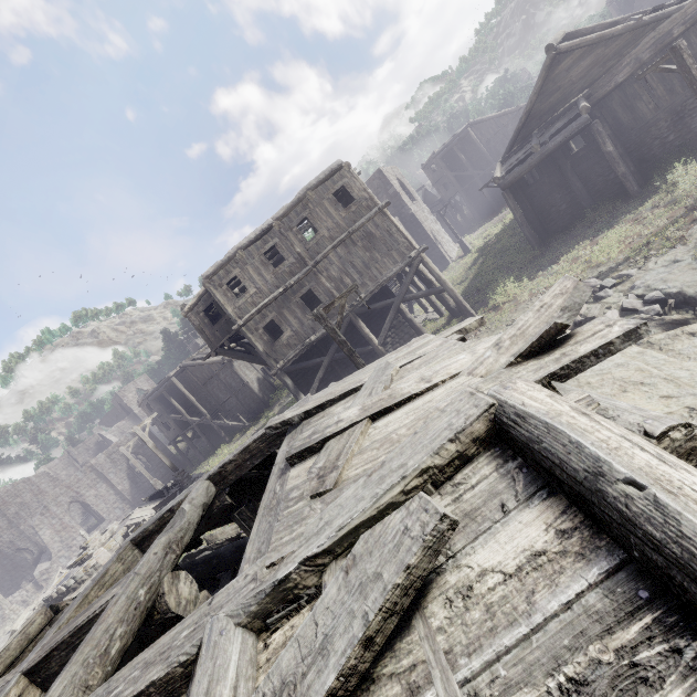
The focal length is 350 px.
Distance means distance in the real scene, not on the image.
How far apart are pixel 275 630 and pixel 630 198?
22.6 metres

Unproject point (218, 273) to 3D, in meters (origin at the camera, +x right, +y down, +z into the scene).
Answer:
(-6.37, -3.66, 17.21)

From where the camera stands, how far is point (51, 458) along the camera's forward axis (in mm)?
63730

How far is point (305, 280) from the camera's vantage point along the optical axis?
17.5 m

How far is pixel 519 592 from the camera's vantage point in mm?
1409

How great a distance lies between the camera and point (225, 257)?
1710cm

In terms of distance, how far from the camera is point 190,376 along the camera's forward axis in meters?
38.6

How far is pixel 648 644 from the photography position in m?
1.09

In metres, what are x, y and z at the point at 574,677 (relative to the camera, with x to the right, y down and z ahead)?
(0.73, 1.06, 1.14)

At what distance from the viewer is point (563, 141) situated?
16997 millimetres

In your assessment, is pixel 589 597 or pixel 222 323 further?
pixel 222 323

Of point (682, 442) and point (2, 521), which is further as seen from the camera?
point (2, 521)

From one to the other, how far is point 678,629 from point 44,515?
48.9 m

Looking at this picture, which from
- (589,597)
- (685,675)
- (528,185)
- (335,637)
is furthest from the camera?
(528,185)

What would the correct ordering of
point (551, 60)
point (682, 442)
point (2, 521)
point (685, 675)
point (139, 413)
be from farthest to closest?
1. point (139, 413)
2. point (2, 521)
3. point (551, 60)
4. point (682, 442)
5. point (685, 675)

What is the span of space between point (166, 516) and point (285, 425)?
146 inches

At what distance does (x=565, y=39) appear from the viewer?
64.8 feet

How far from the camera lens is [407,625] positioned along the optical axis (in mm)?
1593

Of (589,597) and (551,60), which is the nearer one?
(589,597)

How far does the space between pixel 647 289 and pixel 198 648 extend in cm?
1324

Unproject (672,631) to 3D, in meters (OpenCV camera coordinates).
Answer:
(0.99, 0.86, 1.08)

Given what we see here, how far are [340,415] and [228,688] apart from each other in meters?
2.55

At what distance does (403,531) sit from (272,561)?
1074mm
